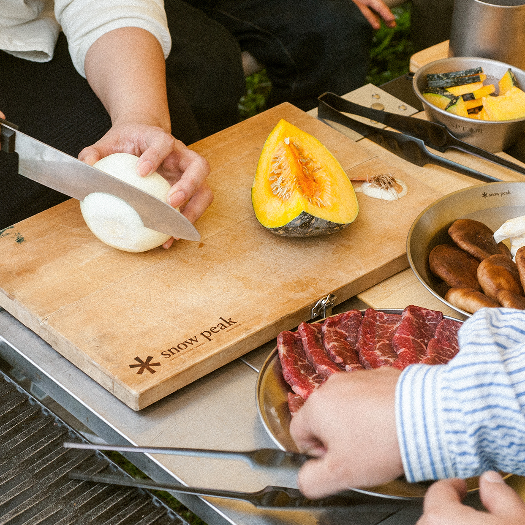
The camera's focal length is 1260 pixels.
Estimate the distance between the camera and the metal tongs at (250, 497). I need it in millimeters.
Estimated at 1052 mm.
